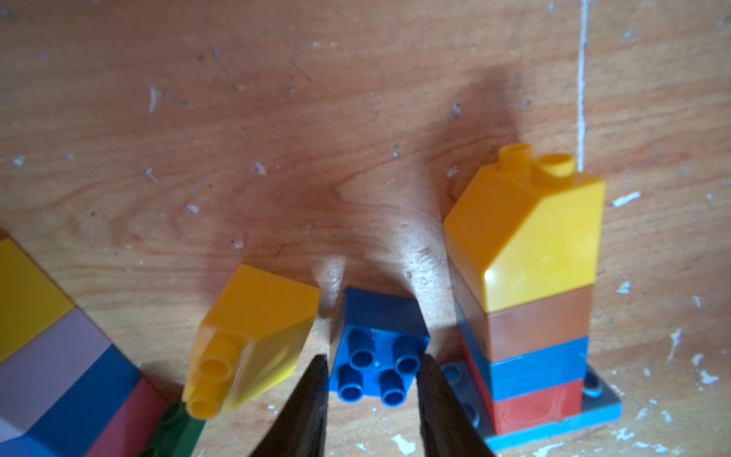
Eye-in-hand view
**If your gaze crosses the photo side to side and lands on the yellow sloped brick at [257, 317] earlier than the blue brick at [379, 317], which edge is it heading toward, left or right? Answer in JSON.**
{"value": "right"}

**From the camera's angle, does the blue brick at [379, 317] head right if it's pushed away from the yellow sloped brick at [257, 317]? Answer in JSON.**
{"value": "yes"}

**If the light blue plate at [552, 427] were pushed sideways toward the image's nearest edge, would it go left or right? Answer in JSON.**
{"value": "right"}

